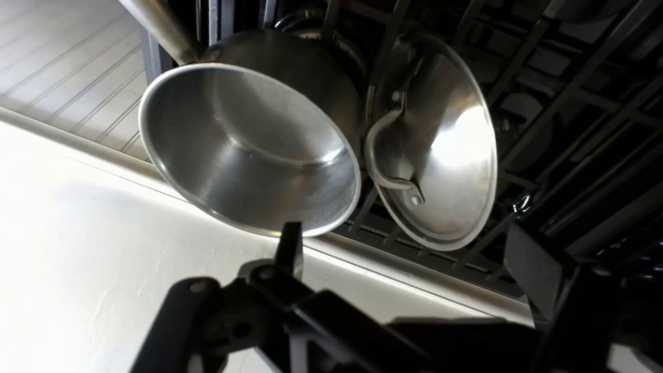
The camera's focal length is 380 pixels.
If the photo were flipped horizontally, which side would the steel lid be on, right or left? left
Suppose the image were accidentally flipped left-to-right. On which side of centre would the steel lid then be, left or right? left
